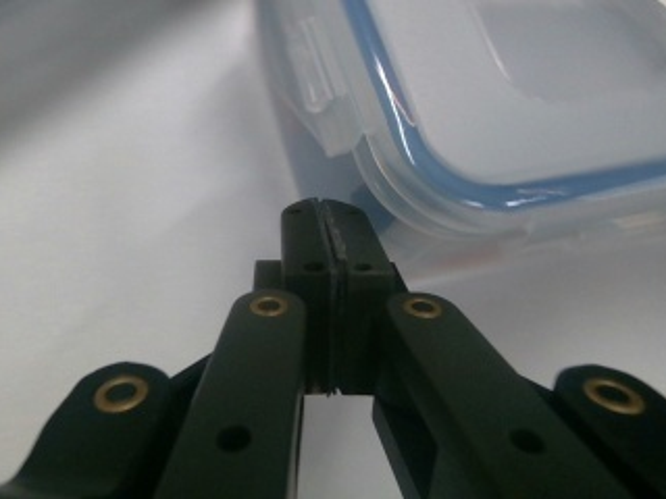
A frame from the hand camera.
Is point 1,115 more in the foreground than point 277,77?
Options: No | Yes
Yes

Is point 523,302 more in the foreground than point 406,167?
Options: No | Yes
No

Is point 556,254 more in the foreground than point 642,50?
Options: No | Yes
Yes

Estimate the camera's range to point 267,82.
Options: 63 mm | 100 mm | 157 mm | 40 mm
157 mm

How far would I have to move to get from point 556,254 to point 523,302 in a straight line?
Options: 53 mm | 24 mm
24 mm

